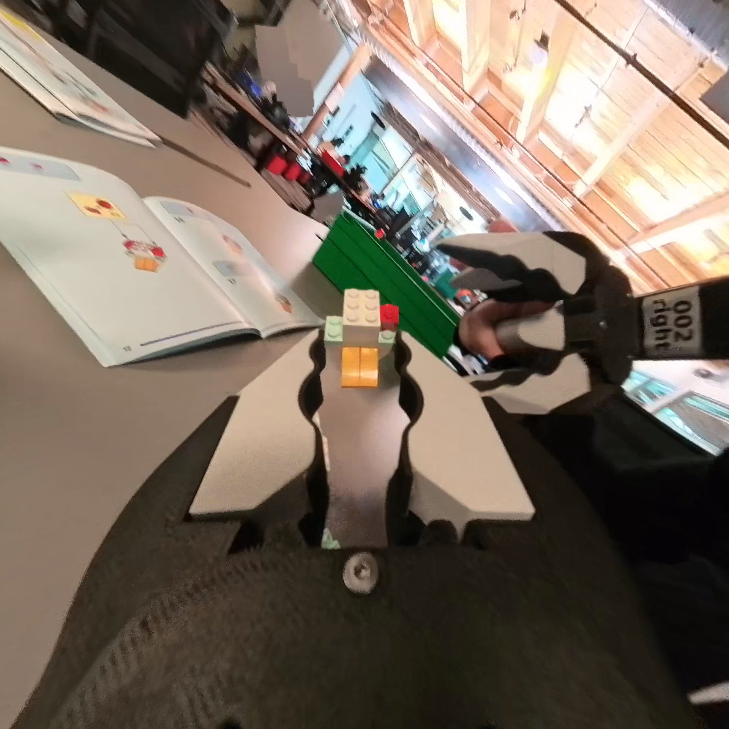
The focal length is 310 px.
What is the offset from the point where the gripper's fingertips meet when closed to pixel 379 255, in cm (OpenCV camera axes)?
(2.4, -15.9, 33.5)

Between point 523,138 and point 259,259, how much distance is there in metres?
6.150

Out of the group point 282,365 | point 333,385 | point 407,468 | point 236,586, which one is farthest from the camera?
point 333,385

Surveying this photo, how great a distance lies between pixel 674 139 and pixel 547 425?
4.911 m

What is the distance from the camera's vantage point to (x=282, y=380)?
0.100 m

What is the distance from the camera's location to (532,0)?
330.8 cm

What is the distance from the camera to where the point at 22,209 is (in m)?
0.175

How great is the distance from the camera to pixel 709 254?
13.335 ft

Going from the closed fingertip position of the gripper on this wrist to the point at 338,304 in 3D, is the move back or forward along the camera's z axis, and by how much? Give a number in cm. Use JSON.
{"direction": "forward", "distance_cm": 32.8}

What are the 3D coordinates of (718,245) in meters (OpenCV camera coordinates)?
(4.417, -1.488, 3.812)

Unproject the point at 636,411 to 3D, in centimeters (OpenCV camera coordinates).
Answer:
(72.6, 12.6, 81.7)

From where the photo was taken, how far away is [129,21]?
4.434 feet

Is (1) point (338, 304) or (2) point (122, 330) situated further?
(1) point (338, 304)

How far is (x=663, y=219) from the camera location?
4259mm

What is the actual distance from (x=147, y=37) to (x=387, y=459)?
2231 millimetres

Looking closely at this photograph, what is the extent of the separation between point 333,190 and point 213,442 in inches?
207.47

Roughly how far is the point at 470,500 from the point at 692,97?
463.0 cm

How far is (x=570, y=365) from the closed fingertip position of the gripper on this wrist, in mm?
118

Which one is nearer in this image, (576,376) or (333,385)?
(576,376)

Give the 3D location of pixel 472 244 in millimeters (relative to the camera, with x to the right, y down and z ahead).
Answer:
(49, -55, 140)

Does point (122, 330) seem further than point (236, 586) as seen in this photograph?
Yes

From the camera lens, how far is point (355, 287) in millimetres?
520

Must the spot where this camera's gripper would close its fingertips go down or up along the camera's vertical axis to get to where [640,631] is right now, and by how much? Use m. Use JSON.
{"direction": "down", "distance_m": 0.056}

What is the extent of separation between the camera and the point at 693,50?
213.1 cm

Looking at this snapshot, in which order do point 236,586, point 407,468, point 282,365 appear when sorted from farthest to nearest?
1. point 282,365
2. point 407,468
3. point 236,586

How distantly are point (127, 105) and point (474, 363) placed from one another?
0.835m

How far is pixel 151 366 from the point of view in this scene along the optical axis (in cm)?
17.2
